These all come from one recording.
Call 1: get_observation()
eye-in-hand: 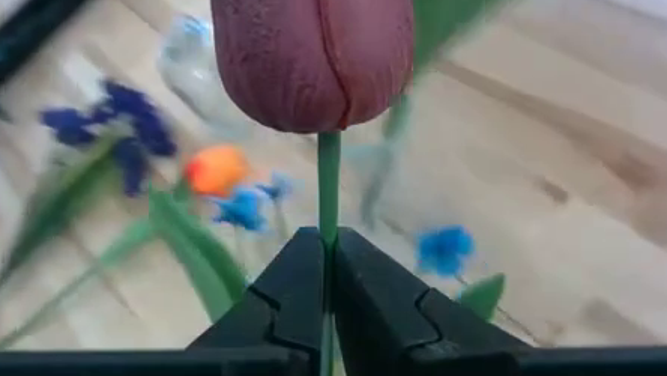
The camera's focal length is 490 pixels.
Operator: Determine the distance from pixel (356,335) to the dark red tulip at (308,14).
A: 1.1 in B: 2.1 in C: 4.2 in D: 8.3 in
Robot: B
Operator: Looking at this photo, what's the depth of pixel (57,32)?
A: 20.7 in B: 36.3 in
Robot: A
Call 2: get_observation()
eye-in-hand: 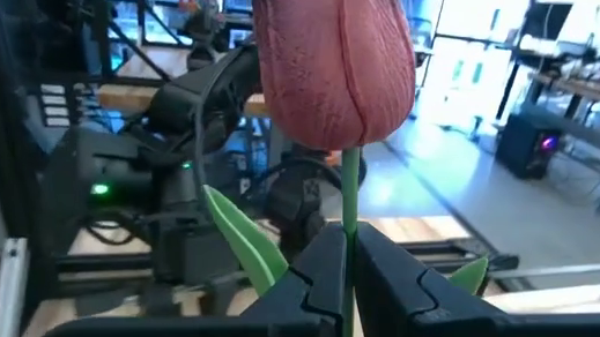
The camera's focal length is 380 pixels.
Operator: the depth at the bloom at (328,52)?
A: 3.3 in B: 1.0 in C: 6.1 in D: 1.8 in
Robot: A
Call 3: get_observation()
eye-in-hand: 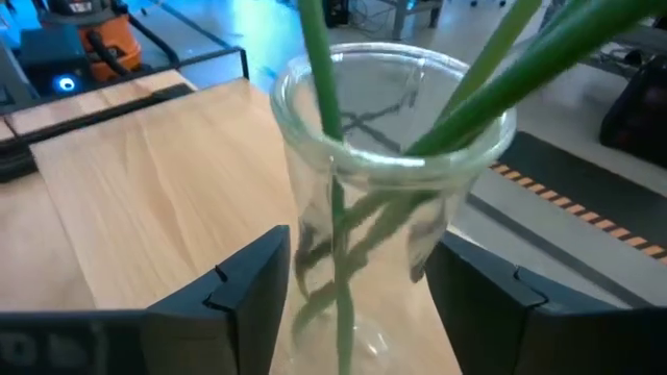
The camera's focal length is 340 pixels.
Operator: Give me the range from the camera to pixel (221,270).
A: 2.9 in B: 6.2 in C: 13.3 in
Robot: A
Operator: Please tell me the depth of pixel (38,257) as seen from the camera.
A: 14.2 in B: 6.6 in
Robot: A
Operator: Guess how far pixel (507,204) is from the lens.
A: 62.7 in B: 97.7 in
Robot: A
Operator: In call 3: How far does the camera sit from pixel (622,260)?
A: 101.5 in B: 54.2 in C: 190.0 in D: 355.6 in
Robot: B
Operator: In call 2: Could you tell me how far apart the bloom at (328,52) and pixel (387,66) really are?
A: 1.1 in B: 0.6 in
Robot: B
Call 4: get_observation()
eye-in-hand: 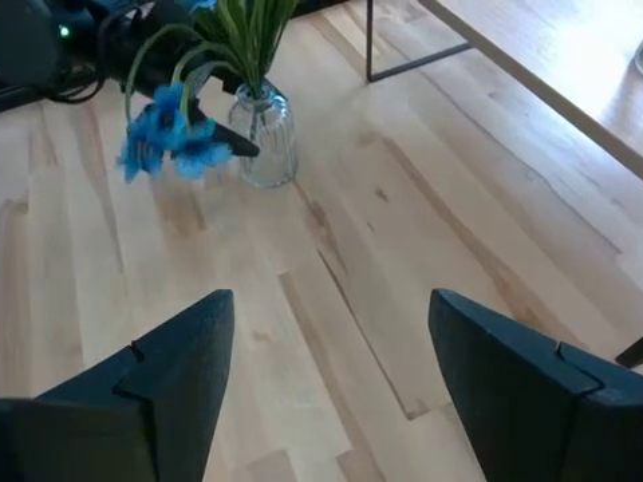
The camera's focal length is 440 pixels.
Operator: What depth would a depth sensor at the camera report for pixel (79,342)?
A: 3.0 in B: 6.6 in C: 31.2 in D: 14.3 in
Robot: D
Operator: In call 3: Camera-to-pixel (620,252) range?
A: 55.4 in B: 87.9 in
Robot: A
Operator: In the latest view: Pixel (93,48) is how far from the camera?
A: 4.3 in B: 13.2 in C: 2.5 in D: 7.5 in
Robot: B
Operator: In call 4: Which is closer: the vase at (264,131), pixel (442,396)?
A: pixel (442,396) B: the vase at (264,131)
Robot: A
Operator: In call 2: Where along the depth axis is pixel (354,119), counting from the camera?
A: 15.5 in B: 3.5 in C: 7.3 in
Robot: B
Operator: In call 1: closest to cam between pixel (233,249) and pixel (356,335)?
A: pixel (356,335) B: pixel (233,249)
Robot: A
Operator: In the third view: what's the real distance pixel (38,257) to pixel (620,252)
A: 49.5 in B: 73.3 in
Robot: B
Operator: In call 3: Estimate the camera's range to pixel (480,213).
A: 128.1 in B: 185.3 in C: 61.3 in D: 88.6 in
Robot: C
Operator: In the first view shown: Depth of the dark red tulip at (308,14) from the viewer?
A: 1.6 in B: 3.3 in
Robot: B
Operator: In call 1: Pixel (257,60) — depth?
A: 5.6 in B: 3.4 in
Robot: B
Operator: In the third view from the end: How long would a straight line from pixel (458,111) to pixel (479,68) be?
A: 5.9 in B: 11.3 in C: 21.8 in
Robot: C
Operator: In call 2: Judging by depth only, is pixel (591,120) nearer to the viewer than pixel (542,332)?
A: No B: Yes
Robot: A
